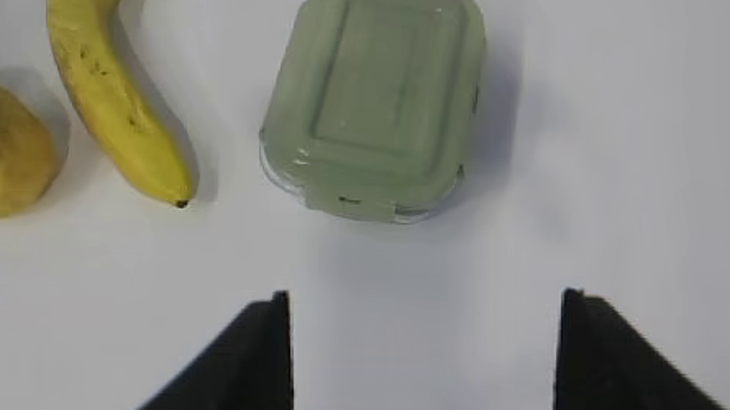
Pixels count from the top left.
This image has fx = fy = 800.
Which side edge of the image, left or right, would the banana reach first if pushed sideways along the shortest route out?

left

If the banana slid a bit rightward in the camera's view, would the room between it and the gripper become smaller or larger?

smaller

